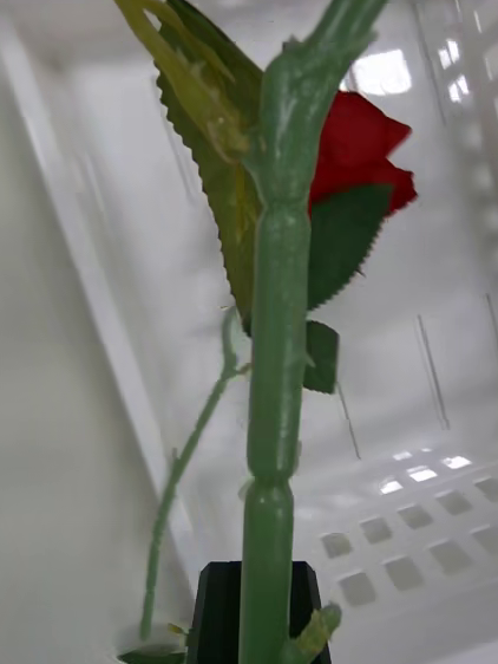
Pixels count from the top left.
Next: the red flower at <354, 149> or point <143, 490>, which is closer to the camera?
the red flower at <354, 149>
Next: point <450, 643> or point <339, 311>, which is closer to the camera?
point <450, 643>
What's the distance to point <438, 292> from the camera position? No need to be exact.
28 cm
What depth would a depth sensor at the camera report for point <446, 327>? No need to be exact.
29 cm
How far from the red flower at <354, 149> is point <339, 311>? No need to be exact.
10 cm
If I drew a straight line from point <327, 482> to point <143, 490>, how long would it be? No need to be exact.
12 cm
From this vantage point, how far off is point <360, 60>? No need to be exact.
27 cm
From this vantage point, how far off is point <327, 482>? No need to be exact.
29 cm
